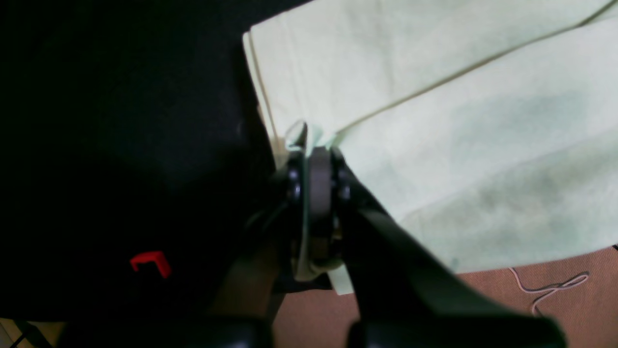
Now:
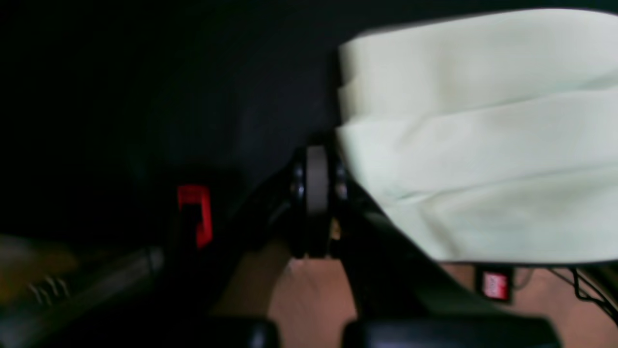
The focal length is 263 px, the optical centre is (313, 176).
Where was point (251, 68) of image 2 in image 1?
[158, 118]
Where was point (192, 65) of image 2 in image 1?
[99, 126]
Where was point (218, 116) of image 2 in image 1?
[146, 175]
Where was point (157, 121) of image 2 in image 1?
[92, 192]
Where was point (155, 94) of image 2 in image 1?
[78, 164]
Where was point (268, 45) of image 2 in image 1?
[165, 88]
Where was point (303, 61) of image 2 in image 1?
[208, 97]
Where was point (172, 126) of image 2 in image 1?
[108, 194]
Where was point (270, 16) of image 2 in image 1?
[154, 53]
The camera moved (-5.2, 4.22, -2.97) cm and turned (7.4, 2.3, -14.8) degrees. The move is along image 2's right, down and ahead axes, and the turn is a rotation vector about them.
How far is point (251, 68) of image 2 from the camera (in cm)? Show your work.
In image 1: (158, 118)
Lens distortion: small
Without the rotation = (158, 118) rotated by (-7.4, -2.3, 14.8) degrees = (164, 113)
Disparity in x = 164 − 251 = -87 px
Pixels from centre = 164 − 313 = -149 px
Depth = (focal length × move right − pixels from centre × move ahead) ÷ disparity = (263 × (-5.2) − (-149) × (-2.97)) ÷ (-87) = (-1367.6 − 442.53) ÷ (-87) = -1810.13 ÷ (-87) = 20.8 cm
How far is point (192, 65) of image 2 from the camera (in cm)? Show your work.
In image 1: (99, 126)
Lens distortion: small
Without the rotation = (99, 126) rotated by (-7.4, -2.3, 14.8) degrees = (104, 105)
Disparity in x = 104 − 192 = -88 px
Pixels from centre = 104 − 313 = -209 px
Depth = (focal length × move right − pixels from centre × move ahead) ÷ disparity = (263 × (-5.2) − (-209) × (-2.97)) ÷ (-88) = (-1367.6 − 620.73) ÷ (-88) = -1988.33 ÷ (-88) = 22.6 cm
